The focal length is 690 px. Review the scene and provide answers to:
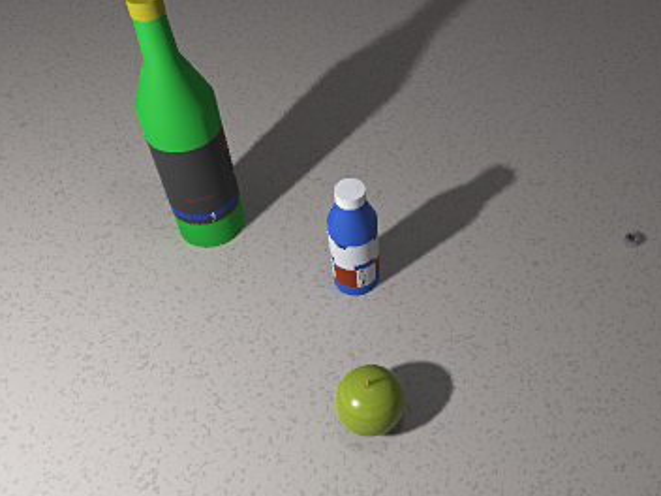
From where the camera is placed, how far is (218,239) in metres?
0.81

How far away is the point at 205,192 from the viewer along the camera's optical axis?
0.75 metres

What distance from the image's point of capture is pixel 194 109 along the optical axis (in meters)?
0.67

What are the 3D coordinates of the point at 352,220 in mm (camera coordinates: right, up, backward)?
(22, 27, -673)

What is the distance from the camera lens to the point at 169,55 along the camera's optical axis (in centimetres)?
64.3

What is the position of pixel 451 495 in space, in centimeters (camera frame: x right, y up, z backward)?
(10.8, -21.7, -61.8)

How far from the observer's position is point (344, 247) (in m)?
0.69

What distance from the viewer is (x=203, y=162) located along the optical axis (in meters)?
0.72

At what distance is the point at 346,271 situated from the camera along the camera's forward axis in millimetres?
727

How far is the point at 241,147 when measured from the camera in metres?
0.92

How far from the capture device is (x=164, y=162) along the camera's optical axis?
0.72 m
